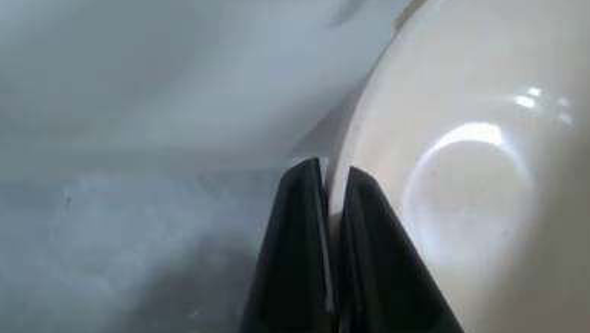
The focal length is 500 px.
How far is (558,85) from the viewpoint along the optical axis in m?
0.165

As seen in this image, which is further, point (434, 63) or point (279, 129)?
point (279, 129)

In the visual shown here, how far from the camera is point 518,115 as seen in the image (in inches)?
6.71

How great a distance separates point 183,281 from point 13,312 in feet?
0.775

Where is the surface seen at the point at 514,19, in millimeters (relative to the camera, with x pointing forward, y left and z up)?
(144, -62, 41)

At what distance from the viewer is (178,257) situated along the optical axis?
0.758m

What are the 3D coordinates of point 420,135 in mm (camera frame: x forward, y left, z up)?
(161, -40, 10)

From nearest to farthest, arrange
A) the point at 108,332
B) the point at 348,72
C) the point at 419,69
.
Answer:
1. the point at 419,69
2. the point at 348,72
3. the point at 108,332

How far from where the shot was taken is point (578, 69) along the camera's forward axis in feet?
0.530

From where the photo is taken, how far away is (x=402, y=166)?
0.530 ft

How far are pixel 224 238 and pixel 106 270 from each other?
182mm

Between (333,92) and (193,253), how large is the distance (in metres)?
0.397

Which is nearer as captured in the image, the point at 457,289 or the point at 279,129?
the point at 457,289

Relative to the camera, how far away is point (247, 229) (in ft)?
2.630

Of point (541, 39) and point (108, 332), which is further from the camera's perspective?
point (108, 332)

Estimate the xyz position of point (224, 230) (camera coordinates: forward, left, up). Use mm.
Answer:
(788, 113, -103)

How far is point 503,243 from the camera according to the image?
17.4 centimetres

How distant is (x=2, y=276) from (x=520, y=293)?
27.95 inches

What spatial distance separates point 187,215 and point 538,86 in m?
0.666

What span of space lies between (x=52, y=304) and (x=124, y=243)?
130 millimetres

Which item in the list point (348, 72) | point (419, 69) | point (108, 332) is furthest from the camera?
point (108, 332)

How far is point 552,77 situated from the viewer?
0.536ft

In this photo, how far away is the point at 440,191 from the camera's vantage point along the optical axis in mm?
169
